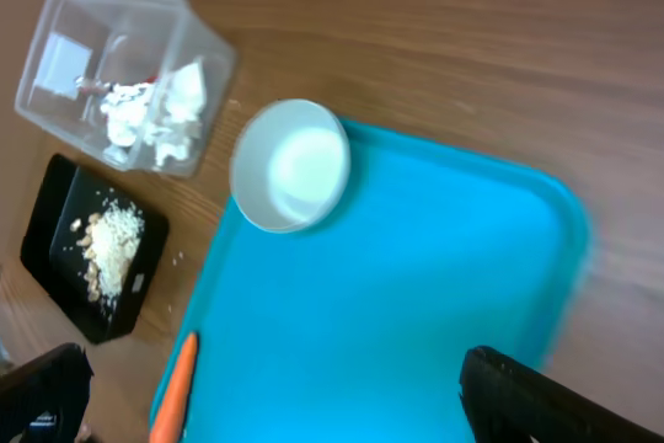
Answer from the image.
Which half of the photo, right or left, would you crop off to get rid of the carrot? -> left
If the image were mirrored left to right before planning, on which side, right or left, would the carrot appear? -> right
